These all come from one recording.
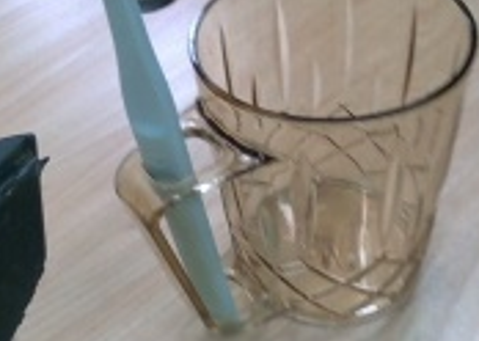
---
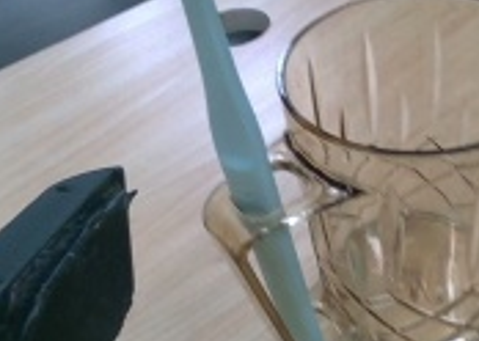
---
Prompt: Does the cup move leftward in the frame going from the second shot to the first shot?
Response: yes

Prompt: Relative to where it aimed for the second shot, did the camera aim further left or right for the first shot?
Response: right

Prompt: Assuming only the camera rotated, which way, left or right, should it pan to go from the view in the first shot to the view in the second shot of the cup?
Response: left

